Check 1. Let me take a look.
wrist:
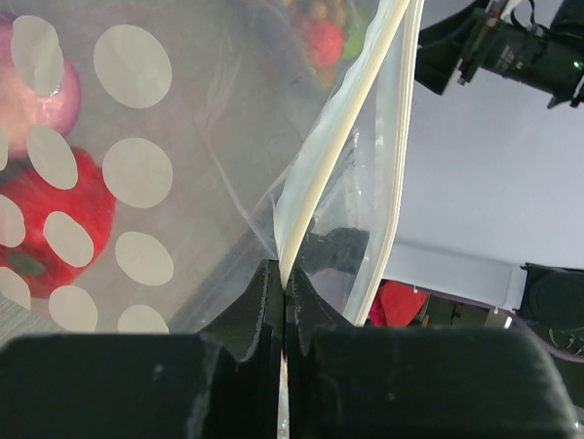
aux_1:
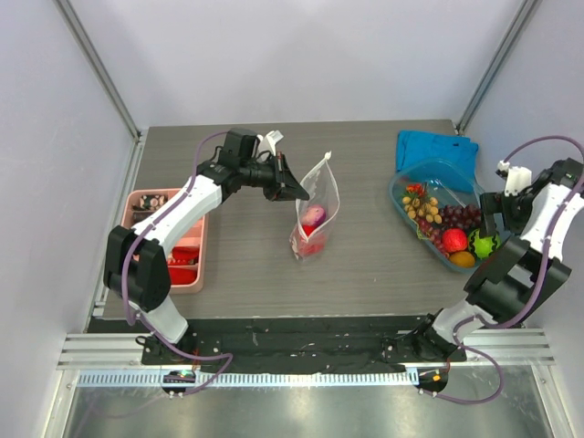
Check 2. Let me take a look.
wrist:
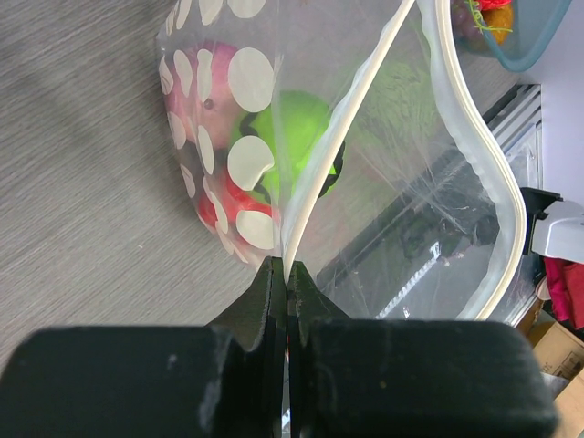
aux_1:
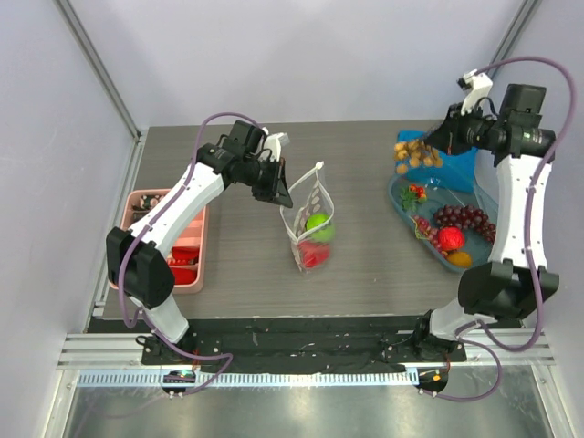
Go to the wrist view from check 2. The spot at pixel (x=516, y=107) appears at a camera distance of 62 centimetres.
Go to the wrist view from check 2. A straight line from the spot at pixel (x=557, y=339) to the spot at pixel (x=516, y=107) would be 97 centimetres long.
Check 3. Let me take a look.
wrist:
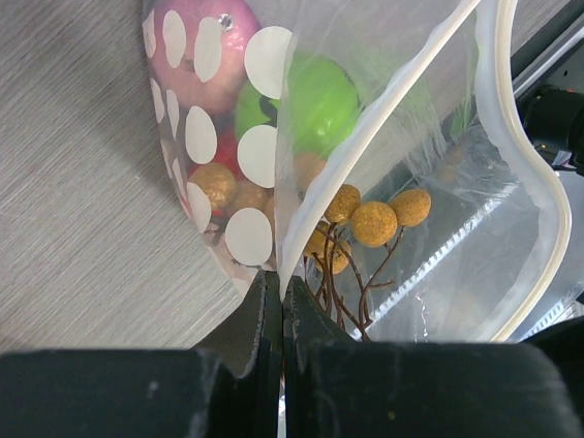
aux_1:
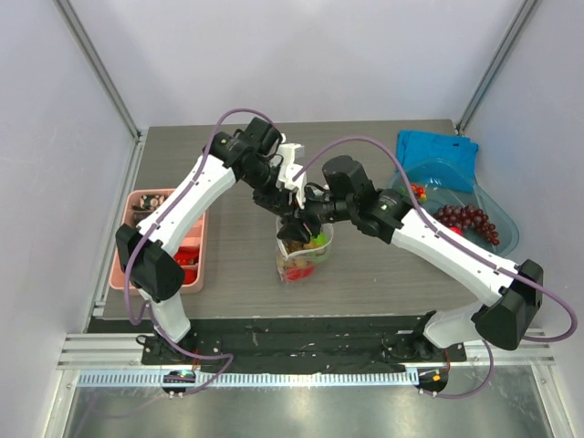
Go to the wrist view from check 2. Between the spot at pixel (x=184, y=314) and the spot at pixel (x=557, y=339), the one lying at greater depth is the spot at pixel (x=557, y=339).
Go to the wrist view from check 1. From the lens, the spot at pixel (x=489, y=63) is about 46 centimetres away.
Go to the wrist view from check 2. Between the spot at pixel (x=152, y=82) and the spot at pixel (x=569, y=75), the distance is 68 centimetres.
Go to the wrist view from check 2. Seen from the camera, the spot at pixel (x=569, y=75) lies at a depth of 60 centimetres.
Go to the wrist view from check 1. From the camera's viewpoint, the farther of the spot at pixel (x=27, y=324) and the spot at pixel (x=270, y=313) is the spot at pixel (x=27, y=324).
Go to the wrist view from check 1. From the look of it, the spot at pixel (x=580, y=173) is 61 centimetres from the camera.
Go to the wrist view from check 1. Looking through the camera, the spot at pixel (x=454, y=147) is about 70 centimetres away.
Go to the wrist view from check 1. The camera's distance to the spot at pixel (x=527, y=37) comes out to 44 centimetres.
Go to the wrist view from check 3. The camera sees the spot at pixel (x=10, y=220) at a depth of 29 centimetres.
